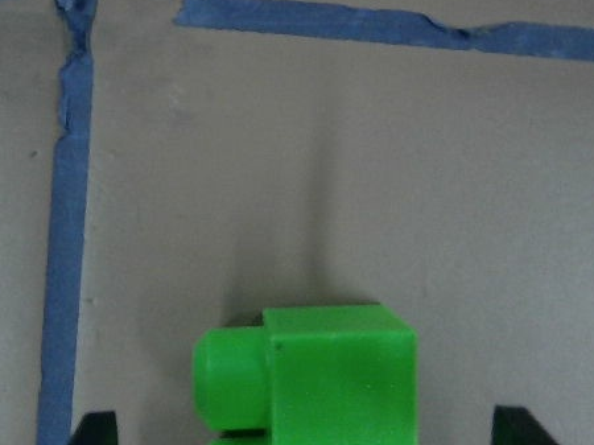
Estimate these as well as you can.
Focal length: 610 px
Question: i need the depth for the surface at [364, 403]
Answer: Approximately 15.8cm

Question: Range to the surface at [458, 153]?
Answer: Approximately 19.0cm

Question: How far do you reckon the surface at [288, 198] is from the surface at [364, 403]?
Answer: Approximately 6.2cm

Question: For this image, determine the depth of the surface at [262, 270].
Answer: Approximately 18.6cm

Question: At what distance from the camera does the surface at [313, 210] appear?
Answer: Approximately 18.6cm

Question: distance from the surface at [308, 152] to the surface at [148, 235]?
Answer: Approximately 5.4cm

